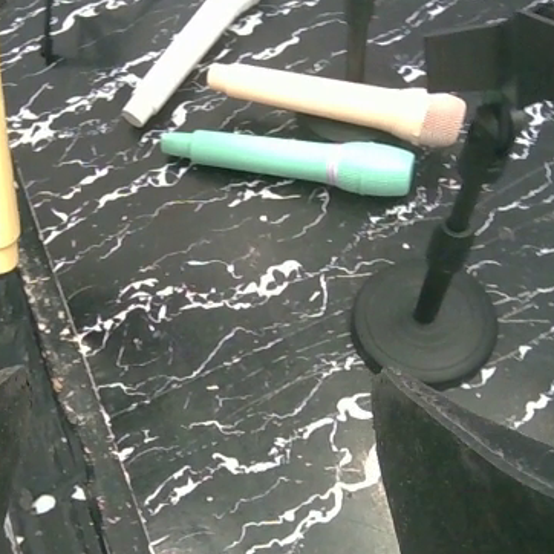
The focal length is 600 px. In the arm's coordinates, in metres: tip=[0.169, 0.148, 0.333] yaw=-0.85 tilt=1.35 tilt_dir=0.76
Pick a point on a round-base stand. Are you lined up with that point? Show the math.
Round-base stand: at (443, 351)
Where the gripper would land if it went straight down: (280, 537)
Offset right in the image ~ 0.129 m
Offset up in the image ~ 0.125 m
Image right, in the arm's axes = (cos(yaw), sin(yaw)) = (cos(-0.85), sin(-0.85)) = (0.660, -0.751)
Image up, in the arm's axes = (-sin(yaw), cos(yaw)) = (0.751, 0.660)
Move = offset right * image right + offset up * image up = 0.129 * (0.660, -0.751) + 0.125 * (0.751, 0.660) = (0.179, -0.014) m
New position = tip + move = (0.169, 0.148) + (0.179, -0.014) = (0.348, 0.134) m
Distance to move = sqrt(0.179**2 + (-0.014)**2) = 0.180 m
Lined up (within 0.02 m)? 0.180 >= 0.02, so no
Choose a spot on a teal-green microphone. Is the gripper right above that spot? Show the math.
Teal-green microphone: at (364, 167)
Where the gripper would land if it went straight down: (280, 537)
Offset right in the image ~ 0.090 m
Offset up in the image ~ 0.284 m
Image right, in the arm's axes = (cos(yaw), sin(yaw)) = (cos(-0.85), sin(-0.85)) = (0.660, -0.751)
Image up, in the arm's axes = (-sin(yaw), cos(yaw)) = (0.751, 0.660)
Move = offset right * image right + offset up * image up = 0.090 * (0.660, -0.751) + 0.284 * (0.751, 0.660) = (0.273, 0.120) m
New position = tip + move = (0.169, 0.148) + (0.273, 0.120) = (0.442, 0.268) m
Distance to move = sqrt(0.273**2 + 0.120**2) = 0.298 m
Lined up (within 0.02 m)? 0.298 >= 0.02, so no
